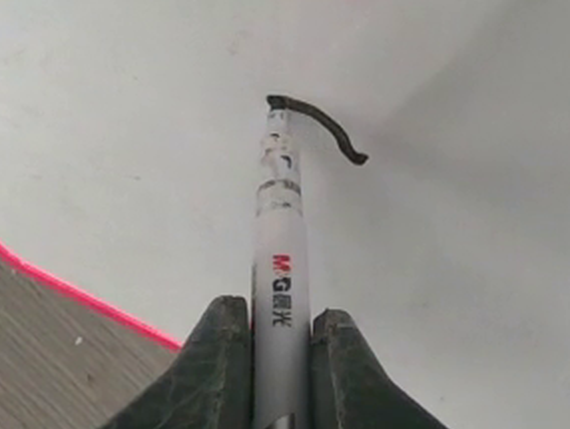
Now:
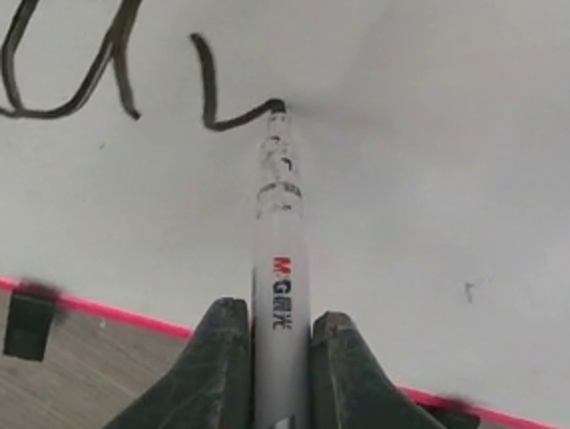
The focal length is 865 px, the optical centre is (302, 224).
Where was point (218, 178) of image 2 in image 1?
[533, 354]
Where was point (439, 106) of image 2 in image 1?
out of view
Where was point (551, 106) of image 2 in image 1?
out of view
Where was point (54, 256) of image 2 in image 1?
hidden
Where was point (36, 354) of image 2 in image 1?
out of view
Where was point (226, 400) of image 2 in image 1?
on the gripper
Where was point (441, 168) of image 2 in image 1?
out of view
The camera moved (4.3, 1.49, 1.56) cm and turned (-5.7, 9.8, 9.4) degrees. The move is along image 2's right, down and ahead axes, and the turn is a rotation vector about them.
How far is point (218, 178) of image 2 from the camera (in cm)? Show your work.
Same point in image 1: (533, 354)
Lens distortion: small
Without the rotation = (533, 354) rotated by (5.7, -9.8, -9.4) degrees = (390, 239)
Parallax in x = 390 - 218 = 172 px
Pixels from centre = 390 - 302 = 88 px
Depth = (focal length * move right - pixels from centre * move ahead) / parallax = (865 * 4.3 - 88 * 1.56) / 172 = (3719.5 - 137.28) / 172 = 3582.22 / 172 = 20.8 cm
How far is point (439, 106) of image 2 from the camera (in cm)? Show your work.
Same point in image 1: out of view, so can't triangulate
Estimated depth: about 17.6 cm
